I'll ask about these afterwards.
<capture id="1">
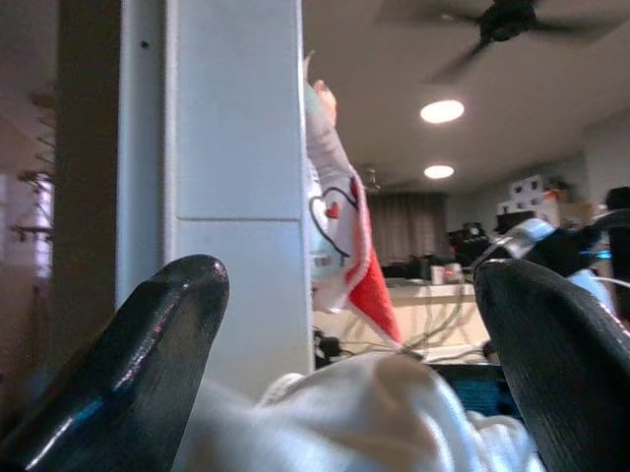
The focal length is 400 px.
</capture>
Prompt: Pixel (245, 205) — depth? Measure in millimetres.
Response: Roughly 427 mm.

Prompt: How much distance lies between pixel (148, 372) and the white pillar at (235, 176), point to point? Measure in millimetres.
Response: Roughly 380 mm.

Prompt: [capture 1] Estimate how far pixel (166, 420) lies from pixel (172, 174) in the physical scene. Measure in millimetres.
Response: Roughly 379 mm.

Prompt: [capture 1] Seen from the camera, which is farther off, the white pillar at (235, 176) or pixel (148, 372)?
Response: The white pillar at (235, 176).

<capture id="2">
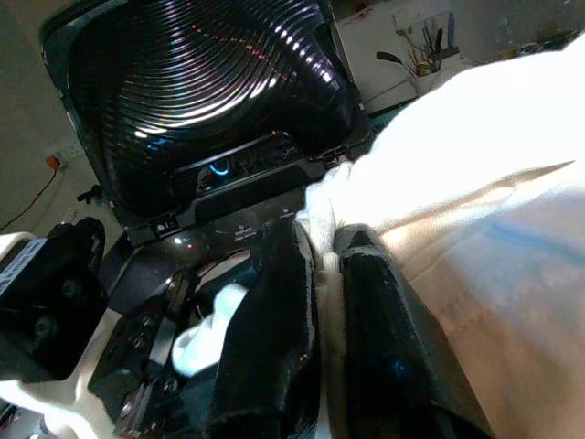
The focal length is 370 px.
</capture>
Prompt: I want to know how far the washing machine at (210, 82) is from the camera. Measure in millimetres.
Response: Roughly 552 mm.

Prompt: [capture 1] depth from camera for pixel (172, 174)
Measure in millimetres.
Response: Roughly 415 mm.

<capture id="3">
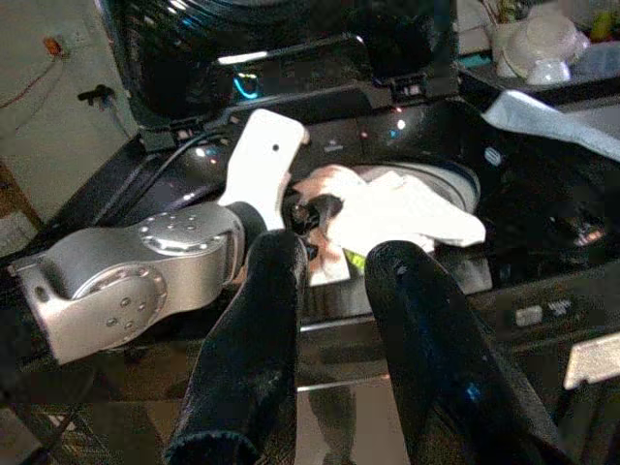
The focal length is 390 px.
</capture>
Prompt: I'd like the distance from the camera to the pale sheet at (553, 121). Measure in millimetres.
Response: Roughly 357 mm.

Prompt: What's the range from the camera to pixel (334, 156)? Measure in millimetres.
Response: Roughly 590 mm.

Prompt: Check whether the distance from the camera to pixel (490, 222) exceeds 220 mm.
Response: Yes.

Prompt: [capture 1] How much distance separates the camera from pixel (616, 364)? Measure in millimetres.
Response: Roughly 60 mm.

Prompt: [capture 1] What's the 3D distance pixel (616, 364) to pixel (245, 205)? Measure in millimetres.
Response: Roughly 391 mm.

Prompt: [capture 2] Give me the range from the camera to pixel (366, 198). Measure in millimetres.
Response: Roughly 99 mm.

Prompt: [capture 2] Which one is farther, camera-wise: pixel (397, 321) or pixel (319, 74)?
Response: Pixel (319, 74).

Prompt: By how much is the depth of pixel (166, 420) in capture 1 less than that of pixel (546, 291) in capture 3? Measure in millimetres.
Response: 198 mm.

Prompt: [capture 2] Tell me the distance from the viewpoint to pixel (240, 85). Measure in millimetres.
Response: Roughly 552 mm.

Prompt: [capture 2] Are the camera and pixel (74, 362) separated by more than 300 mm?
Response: No.

